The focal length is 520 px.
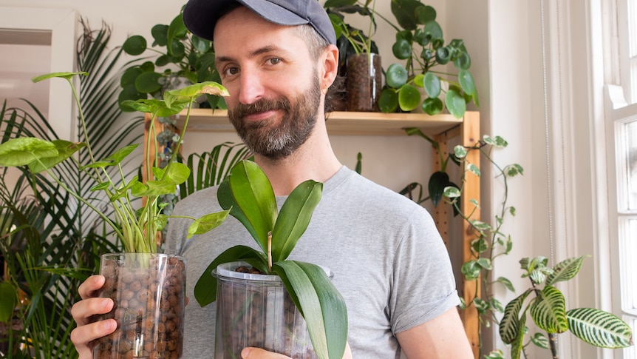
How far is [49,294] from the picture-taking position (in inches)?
73.1

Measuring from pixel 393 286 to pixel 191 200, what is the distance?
45 centimetres

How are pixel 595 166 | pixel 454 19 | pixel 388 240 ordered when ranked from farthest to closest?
pixel 454 19 > pixel 595 166 > pixel 388 240

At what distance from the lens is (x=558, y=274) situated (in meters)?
1.33

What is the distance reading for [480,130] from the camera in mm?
1762

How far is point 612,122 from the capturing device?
4.36 ft

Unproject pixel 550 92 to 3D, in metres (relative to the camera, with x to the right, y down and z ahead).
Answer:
(0.67, -0.25, 1.52)

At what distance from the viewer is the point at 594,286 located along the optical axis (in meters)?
1.35

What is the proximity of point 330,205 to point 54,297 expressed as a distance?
1.22 m

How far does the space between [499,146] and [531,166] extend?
123mm

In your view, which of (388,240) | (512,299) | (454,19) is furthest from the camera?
(454,19)

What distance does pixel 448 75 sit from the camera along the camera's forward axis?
2.03m

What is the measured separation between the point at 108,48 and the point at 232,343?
5.67ft

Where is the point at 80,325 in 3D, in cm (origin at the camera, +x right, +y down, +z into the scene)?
(-31, 19, 69)

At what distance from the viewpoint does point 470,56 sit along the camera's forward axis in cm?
187

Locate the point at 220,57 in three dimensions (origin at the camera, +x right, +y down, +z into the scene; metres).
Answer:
(-0.17, -0.22, 0.93)

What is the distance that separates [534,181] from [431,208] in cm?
44

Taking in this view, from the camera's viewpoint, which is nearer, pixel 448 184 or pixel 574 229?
pixel 574 229

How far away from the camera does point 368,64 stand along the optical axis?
176 cm

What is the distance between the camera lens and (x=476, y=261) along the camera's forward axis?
1.58m

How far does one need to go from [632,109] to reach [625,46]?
0.20 m

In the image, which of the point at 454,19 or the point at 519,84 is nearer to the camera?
the point at 519,84

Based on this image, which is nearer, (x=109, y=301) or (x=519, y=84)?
(x=109, y=301)
